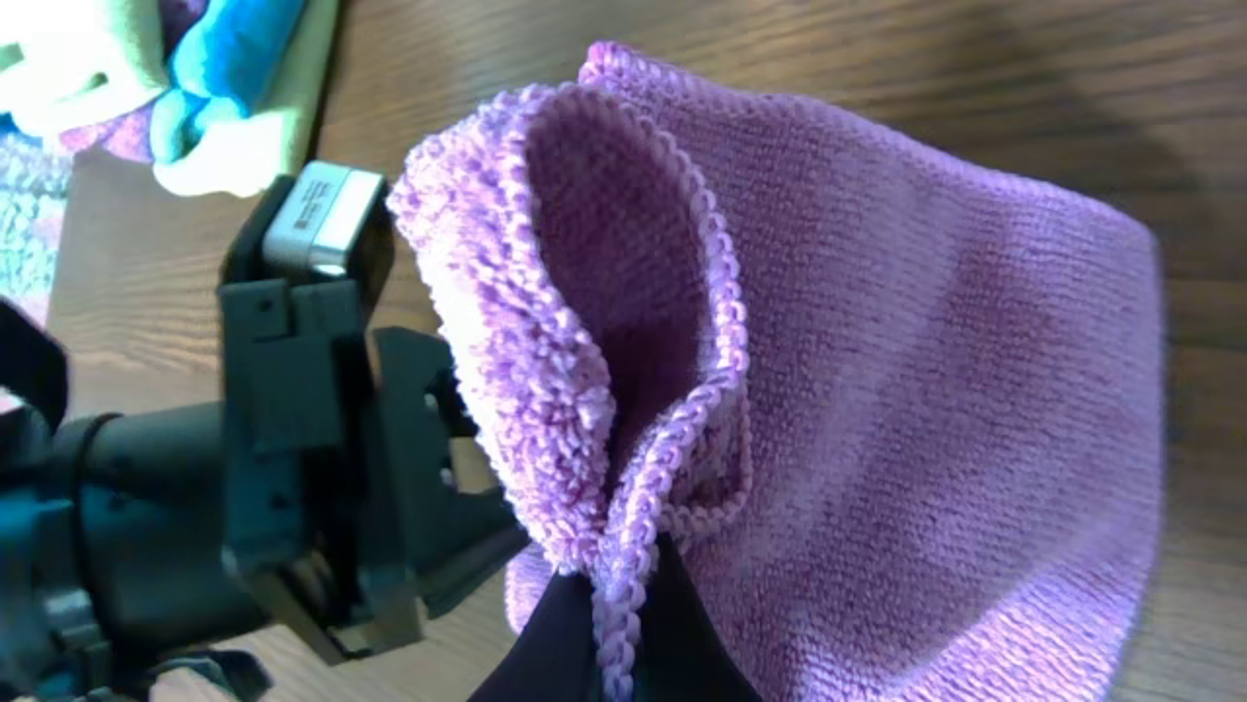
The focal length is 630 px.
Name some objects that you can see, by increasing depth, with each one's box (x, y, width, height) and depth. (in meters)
blue towel: [150, 0, 154, 162]; 0.300 m
green towel: [0, 0, 170, 136]; 0.304 m
green towel: [154, 0, 183, 197]; 0.342 m

